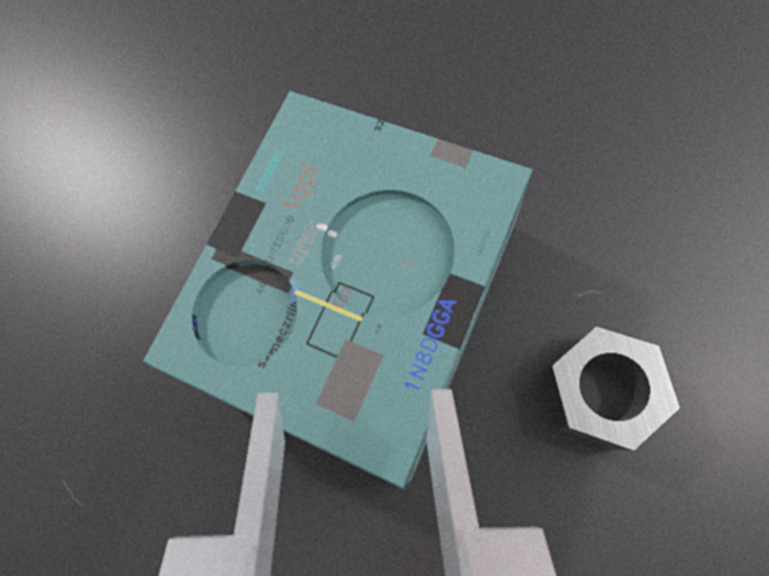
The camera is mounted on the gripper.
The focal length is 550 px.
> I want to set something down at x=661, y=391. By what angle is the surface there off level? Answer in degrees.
about 0 deg
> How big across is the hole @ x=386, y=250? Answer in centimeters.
about 4.6 centimeters
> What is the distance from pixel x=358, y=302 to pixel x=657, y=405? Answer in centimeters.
about 11.2 centimeters
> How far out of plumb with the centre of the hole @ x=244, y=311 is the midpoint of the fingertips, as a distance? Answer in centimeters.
about 5.7 centimeters
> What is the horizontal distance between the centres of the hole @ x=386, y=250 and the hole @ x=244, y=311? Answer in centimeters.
about 5.3 centimeters
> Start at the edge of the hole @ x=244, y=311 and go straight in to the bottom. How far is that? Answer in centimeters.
about 0.5 centimeters
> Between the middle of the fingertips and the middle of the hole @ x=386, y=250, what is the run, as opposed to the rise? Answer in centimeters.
about 5.7 centimeters
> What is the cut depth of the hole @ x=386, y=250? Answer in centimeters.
about 0.4 centimeters
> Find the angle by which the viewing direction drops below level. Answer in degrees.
about 73 deg
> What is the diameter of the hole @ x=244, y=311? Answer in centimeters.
about 3.7 centimeters
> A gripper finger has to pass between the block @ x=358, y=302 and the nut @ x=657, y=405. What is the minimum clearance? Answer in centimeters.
about 3.2 centimeters
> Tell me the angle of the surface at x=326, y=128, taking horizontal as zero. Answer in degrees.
about 0 deg
